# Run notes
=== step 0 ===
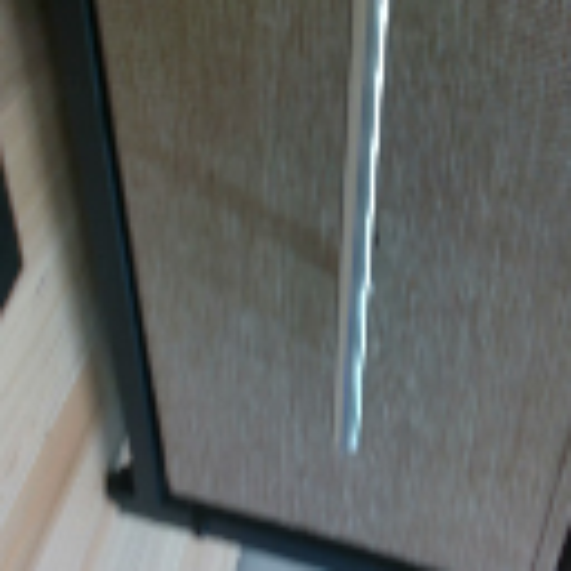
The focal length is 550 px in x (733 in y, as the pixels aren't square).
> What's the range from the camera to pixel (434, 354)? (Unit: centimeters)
~21.7cm
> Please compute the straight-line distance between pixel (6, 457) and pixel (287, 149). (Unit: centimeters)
~14.7cm
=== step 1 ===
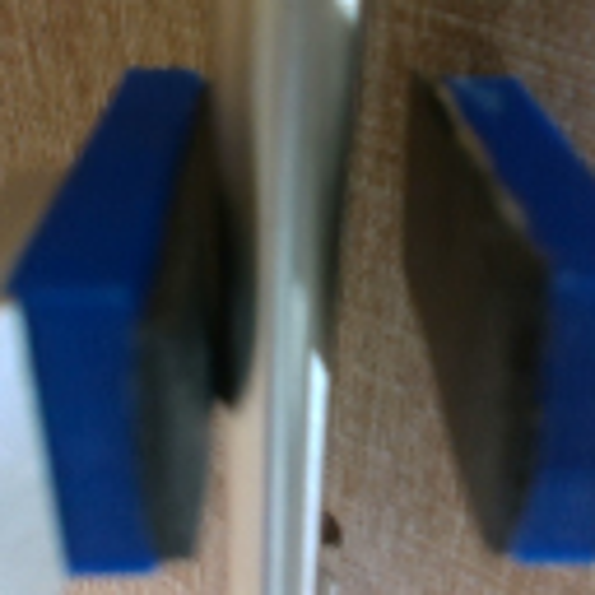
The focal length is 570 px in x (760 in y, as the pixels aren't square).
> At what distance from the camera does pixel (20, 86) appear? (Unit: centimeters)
~17.9cm
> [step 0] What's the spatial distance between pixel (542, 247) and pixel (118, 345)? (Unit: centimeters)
~18.1cm
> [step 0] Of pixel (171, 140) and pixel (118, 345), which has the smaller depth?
pixel (171, 140)
